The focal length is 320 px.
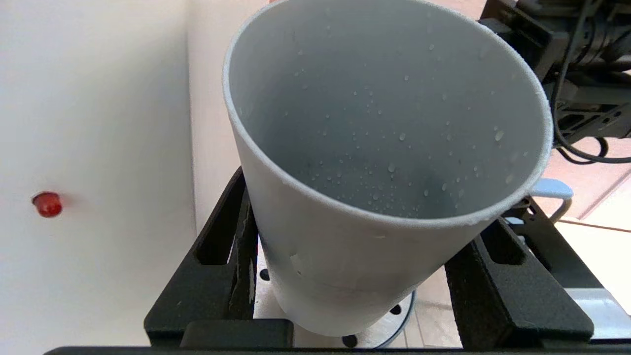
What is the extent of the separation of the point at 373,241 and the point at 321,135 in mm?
82

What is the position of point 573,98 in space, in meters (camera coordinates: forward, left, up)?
(0.315, -0.253, 0.081)

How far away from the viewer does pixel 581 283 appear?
13.22 inches

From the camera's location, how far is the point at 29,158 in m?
0.08

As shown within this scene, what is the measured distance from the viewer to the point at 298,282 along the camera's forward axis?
0.316ft

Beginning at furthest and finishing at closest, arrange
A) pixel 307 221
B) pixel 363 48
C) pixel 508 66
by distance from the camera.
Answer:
pixel 363 48
pixel 508 66
pixel 307 221

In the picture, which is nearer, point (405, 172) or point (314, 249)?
point (314, 249)

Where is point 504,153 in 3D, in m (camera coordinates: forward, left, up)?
(0.086, -0.051, 0.008)

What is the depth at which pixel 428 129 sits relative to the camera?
0.12m

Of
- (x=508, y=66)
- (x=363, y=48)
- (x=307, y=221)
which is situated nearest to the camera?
(x=307, y=221)

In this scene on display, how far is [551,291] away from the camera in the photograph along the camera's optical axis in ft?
0.25

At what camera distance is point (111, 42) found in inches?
3.01

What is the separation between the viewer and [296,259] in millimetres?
83

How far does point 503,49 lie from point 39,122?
0.12m

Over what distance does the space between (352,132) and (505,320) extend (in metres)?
0.09

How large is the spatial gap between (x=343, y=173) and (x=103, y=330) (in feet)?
0.40

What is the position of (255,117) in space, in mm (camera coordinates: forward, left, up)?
(104, 19, 21)

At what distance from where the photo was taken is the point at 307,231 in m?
0.07

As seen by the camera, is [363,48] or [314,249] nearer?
[314,249]

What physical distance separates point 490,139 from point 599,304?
343 mm

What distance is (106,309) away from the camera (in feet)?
0.41

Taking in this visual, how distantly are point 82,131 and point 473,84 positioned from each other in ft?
0.36

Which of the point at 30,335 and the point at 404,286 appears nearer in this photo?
the point at 404,286
